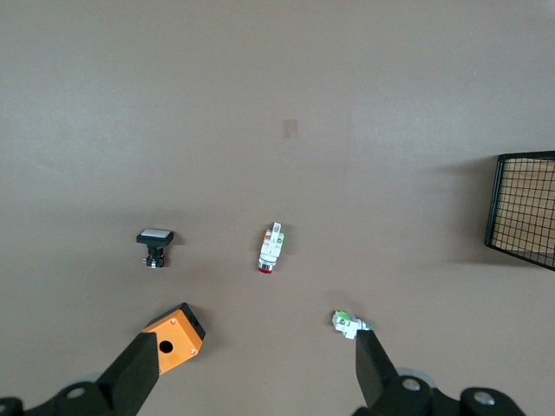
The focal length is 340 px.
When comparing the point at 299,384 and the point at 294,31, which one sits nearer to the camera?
the point at 294,31

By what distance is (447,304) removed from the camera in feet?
1.923

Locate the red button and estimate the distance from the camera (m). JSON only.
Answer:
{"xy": [272, 249], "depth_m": 0.534}

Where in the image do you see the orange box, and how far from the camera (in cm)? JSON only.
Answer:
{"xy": [176, 338], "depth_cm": 52.2}

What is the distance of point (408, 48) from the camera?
52.7cm

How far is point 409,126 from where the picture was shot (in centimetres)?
54.4

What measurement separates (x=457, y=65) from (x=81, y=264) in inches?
27.66

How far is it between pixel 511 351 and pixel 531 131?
1.271 ft

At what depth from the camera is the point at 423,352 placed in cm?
59.8

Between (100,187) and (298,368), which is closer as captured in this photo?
(100,187)

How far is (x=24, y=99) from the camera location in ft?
1.746

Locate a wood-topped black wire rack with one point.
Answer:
[524,208]

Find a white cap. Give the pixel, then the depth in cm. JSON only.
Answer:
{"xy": [155, 244], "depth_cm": 53.5}

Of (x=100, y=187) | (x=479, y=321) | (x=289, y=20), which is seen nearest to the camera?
(x=289, y=20)

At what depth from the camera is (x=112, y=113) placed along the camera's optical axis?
53.7cm

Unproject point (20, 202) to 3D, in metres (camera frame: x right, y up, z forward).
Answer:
(-0.433, 0.016, 0.555)

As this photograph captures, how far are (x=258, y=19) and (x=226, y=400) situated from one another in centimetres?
65.4

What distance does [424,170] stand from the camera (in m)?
0.553

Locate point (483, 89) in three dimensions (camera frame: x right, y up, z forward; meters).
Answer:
(0.327, 0.197, 0.537)

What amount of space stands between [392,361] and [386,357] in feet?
1.795

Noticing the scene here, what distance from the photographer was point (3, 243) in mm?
564
